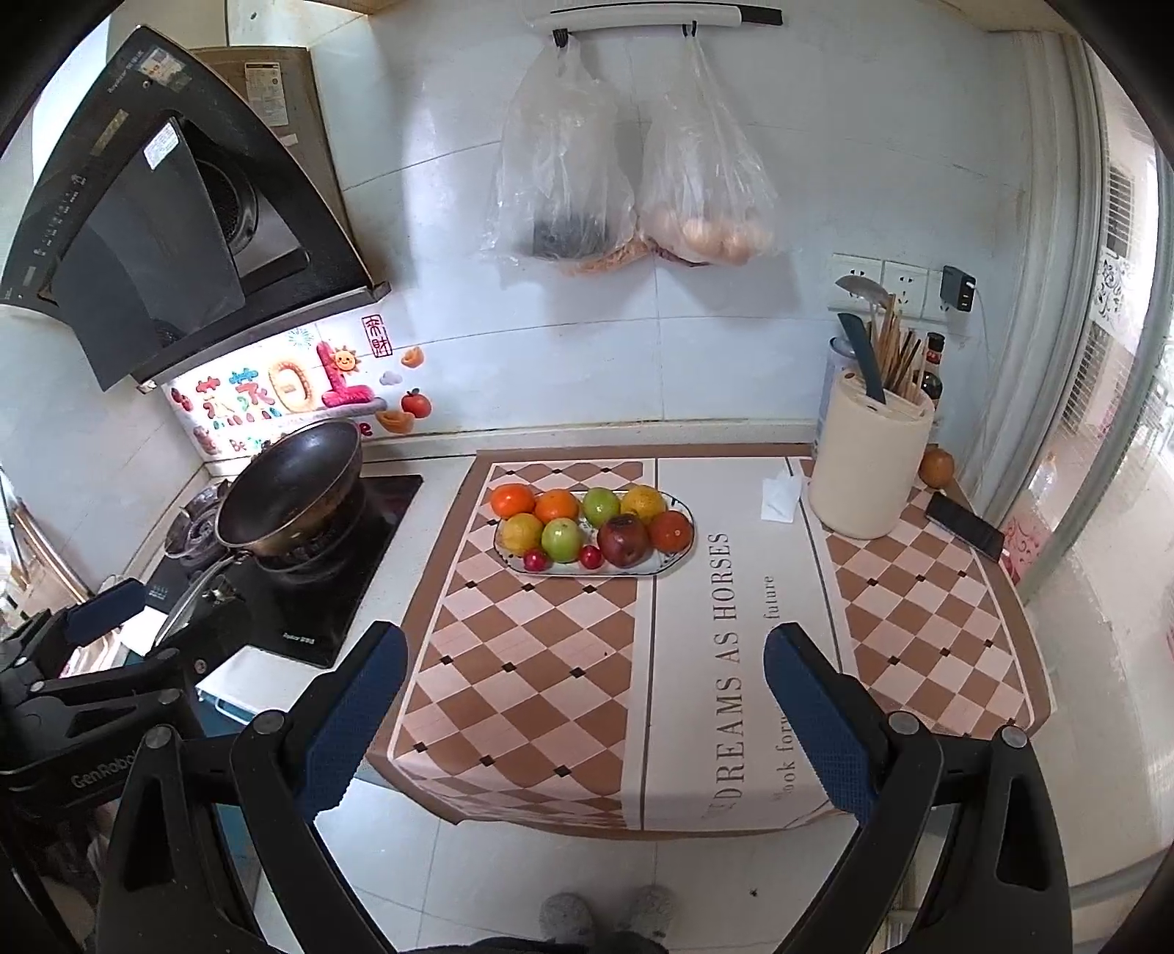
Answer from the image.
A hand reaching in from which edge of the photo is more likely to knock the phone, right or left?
Right.
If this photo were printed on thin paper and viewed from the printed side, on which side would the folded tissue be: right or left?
Right.
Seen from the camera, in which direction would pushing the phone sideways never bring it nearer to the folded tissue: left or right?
Right.
